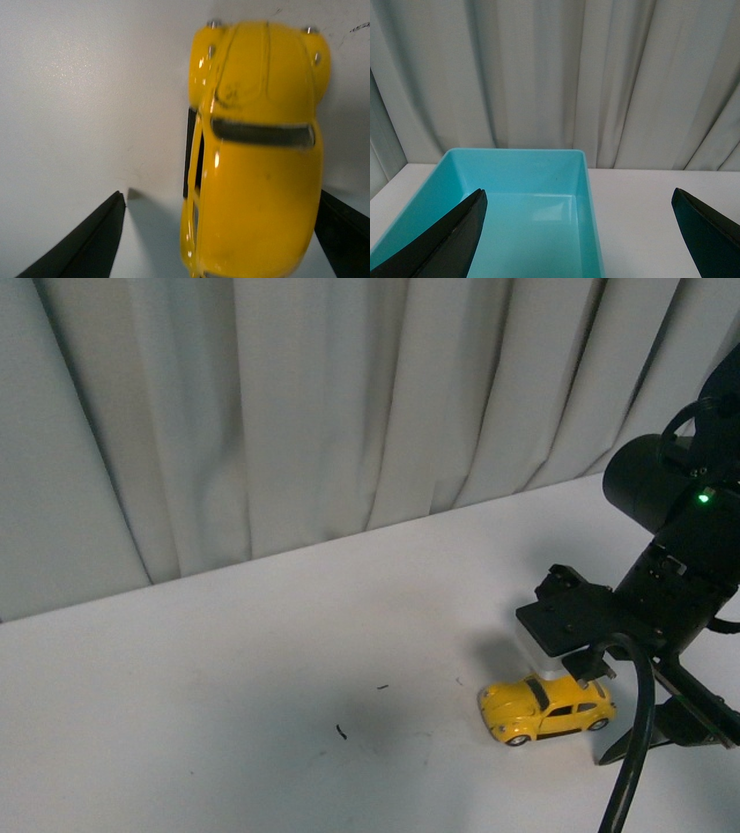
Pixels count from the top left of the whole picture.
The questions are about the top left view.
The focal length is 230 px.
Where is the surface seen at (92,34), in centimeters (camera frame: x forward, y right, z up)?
(9.2, -3.7, 4.1)

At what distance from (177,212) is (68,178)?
5.1cm

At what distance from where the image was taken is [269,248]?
0.227ft

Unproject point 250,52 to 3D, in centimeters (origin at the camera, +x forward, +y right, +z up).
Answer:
(6.7, 1.9, 2.5)

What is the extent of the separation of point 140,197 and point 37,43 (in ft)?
0.251

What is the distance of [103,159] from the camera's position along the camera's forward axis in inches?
4.02

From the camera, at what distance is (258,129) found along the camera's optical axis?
0.067 m

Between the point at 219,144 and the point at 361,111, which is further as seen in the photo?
the point at 361,111

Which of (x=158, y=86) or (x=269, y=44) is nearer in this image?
(x=269, y=44)

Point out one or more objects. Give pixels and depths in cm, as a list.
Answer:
- toy [260,174]: 6.7 cm

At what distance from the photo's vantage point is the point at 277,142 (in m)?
0.067

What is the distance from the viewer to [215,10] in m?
0.087

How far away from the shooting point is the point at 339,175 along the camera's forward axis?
0.334ft

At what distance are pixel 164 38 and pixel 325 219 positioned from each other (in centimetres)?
8.9

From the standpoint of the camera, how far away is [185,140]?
0.323 ft

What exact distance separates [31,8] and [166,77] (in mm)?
59

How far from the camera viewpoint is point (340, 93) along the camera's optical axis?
0.306 feet
